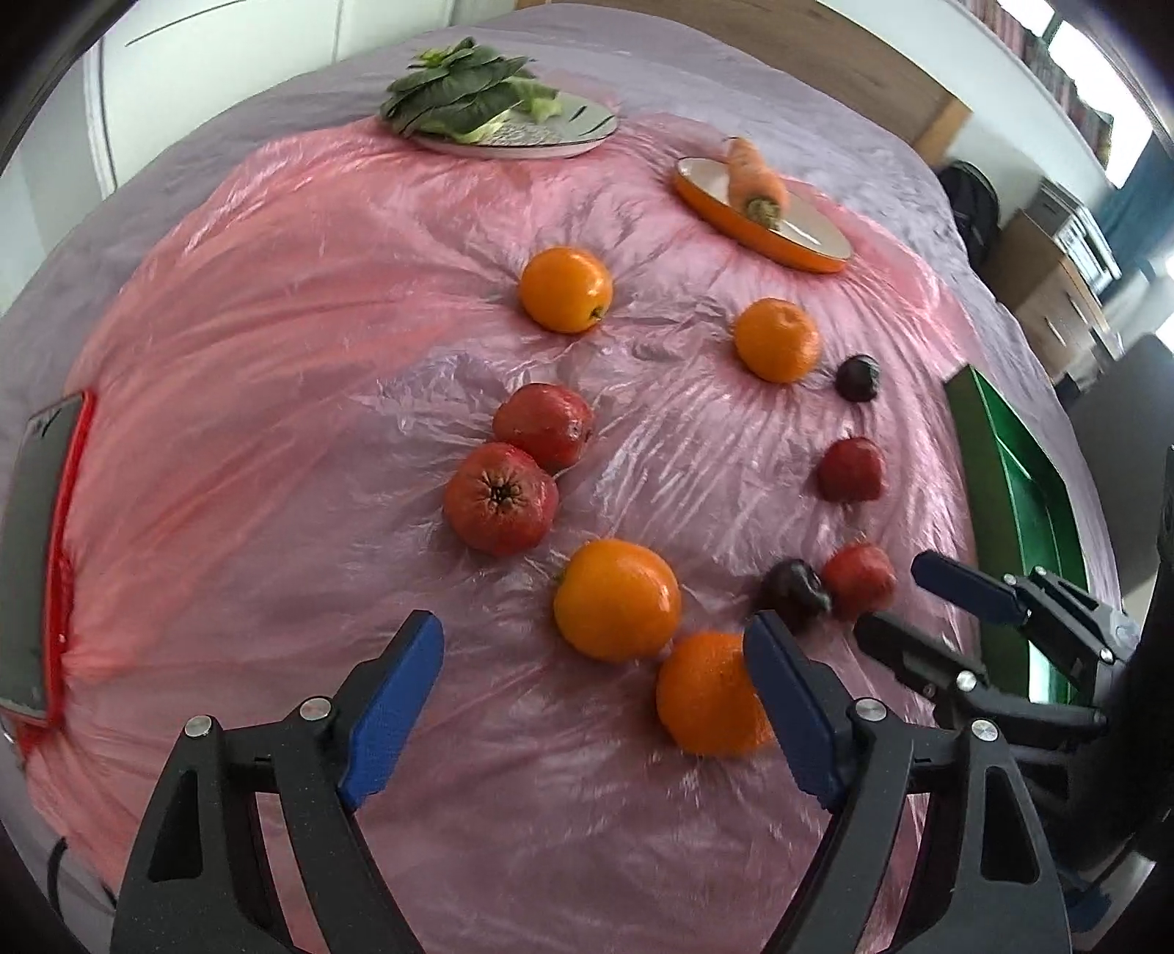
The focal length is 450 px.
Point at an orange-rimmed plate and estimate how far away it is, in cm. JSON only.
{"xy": [821, 243], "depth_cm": 31.0}
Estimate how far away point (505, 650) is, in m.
0.12
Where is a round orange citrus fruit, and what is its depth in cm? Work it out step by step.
Position in the image: (617, 601)
Opposite edges: (562, 580), (676, 625)
Apparent span = sqrt((676 - 562)^2 + (625 - 580)^2) = 123 px
Physical span ≈ 3.6 cm
Depth = focal length * physical span / apparent span = 450 * 3.6 / 123 = 13.2 cm
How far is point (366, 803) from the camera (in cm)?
9.1
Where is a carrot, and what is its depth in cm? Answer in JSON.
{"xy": [756, 187], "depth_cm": 26.2}
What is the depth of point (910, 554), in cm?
17.5
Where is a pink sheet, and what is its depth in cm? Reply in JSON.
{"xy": [303, 359], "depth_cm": 13.5}
